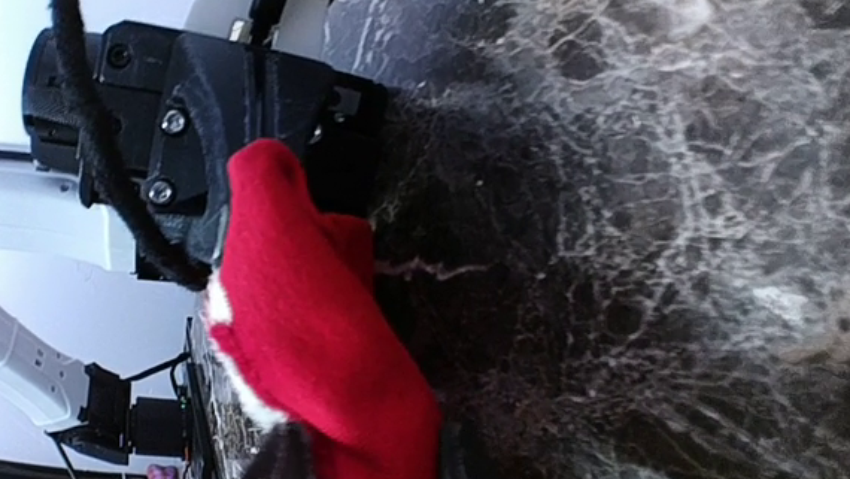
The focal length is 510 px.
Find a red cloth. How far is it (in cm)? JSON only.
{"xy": [310, 342], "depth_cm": 7.7}
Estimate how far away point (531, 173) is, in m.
0.108
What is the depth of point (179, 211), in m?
0.129
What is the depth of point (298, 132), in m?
0.111
